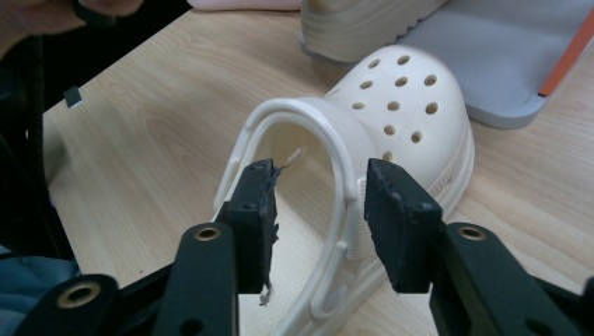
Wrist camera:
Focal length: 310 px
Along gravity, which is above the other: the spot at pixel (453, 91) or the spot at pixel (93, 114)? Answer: the spot at pixel (453, 91)
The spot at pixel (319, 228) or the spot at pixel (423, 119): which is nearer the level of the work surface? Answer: the spot at pixel (319, 228)
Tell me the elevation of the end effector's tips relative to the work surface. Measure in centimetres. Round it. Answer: 11 cm
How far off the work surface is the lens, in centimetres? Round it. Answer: 20 cm
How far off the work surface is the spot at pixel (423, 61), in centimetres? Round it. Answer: 6 cm
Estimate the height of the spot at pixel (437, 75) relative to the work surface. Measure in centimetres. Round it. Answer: 6 cm
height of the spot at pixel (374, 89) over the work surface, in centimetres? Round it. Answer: 6 cm
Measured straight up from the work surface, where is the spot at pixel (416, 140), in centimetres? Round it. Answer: 5 cm
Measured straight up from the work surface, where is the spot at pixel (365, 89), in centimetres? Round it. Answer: 6 cm
